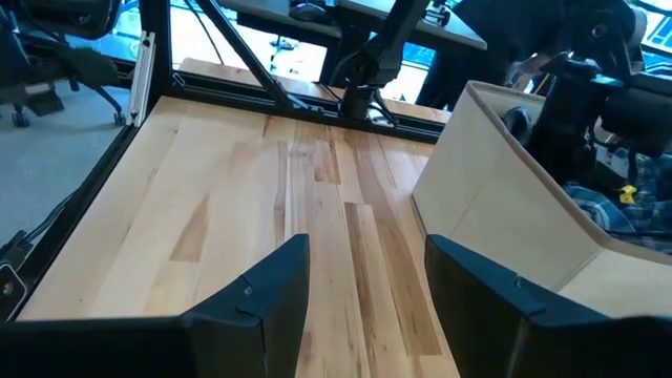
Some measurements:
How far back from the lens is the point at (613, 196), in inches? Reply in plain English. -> The camera sees the point at (613, 196) at a depth of 14.2 in.
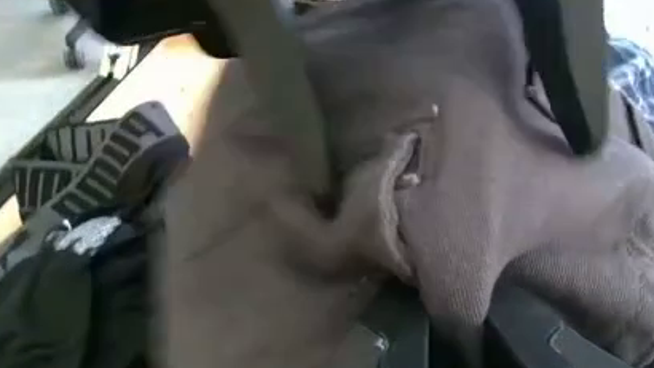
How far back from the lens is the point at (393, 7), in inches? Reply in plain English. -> The camera sees the point at (393, 7) at a depth of 4.9 in.
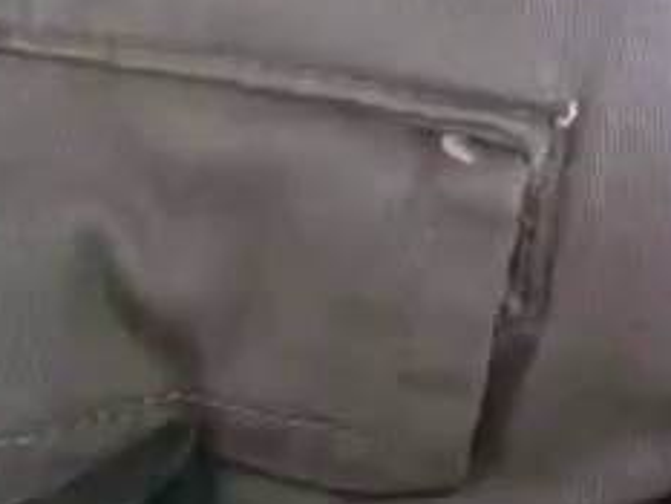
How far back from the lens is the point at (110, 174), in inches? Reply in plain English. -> The camera sees the point at (110, 174) at a depth of 3.9 in.
